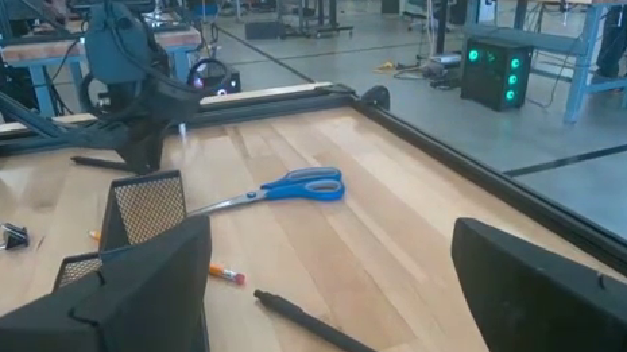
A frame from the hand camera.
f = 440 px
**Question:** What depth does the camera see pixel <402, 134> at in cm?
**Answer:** 68cm

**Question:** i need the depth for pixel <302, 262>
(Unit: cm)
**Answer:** 41cm

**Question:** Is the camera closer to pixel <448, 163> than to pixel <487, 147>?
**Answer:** yes

